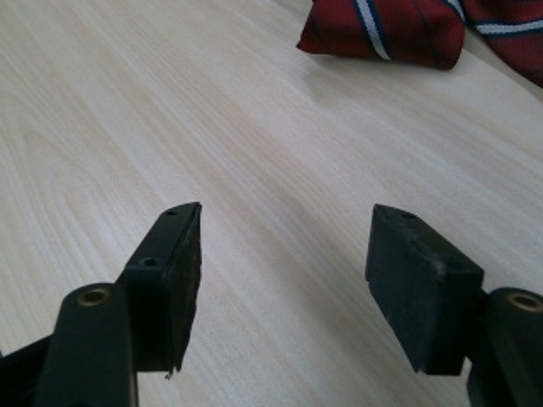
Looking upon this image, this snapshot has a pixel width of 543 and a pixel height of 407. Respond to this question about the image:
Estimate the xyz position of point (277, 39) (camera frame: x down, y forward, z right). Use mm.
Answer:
(-81, 183, 3)

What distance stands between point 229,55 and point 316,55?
0.04 m

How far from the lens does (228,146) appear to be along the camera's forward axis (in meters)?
0.17

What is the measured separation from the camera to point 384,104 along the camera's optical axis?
162 millimetres

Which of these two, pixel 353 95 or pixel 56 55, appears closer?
pixel 353 95

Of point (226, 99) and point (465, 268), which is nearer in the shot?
point (465, 268)

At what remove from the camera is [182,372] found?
0.486ft

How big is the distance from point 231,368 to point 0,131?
7.53 inches

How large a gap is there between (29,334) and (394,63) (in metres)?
0.21

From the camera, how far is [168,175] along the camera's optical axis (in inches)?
6.90

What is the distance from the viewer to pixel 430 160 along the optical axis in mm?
152

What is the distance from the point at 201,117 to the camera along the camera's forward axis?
181mm

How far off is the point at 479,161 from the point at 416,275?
9.1cm

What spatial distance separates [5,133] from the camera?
206mm

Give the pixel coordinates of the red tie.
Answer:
(399, 29)

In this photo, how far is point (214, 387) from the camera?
0.473 ft

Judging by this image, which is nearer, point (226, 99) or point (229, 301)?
point (229, 301)

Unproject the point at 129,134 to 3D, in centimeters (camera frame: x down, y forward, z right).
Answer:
(-3.6, 18.7, -7.4)
